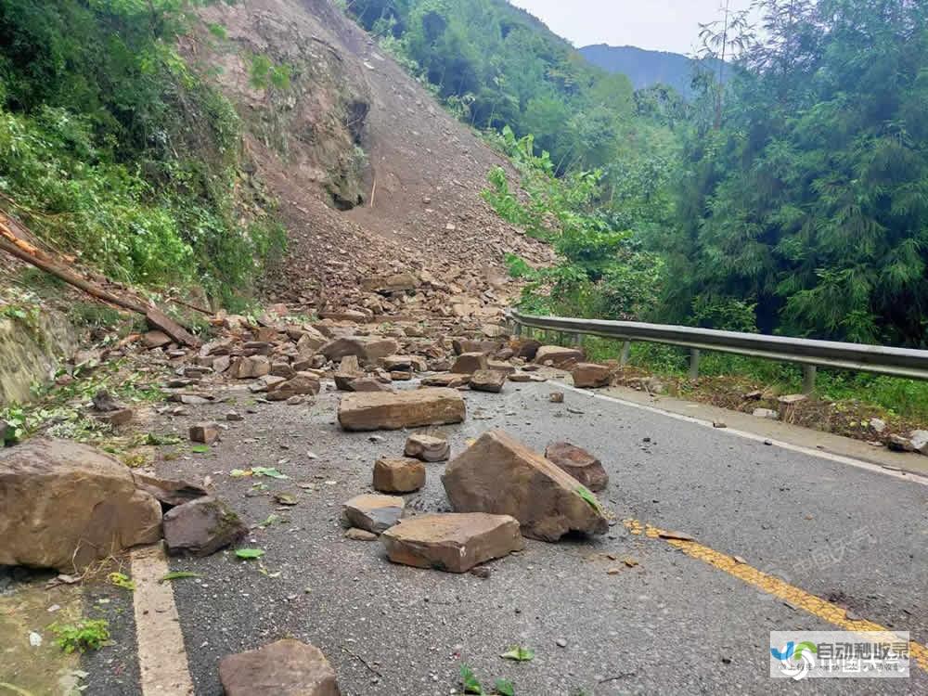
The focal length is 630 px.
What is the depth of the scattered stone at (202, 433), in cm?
462.9
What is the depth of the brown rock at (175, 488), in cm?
315.3
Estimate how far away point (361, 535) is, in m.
2.979
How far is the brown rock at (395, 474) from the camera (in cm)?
364.5
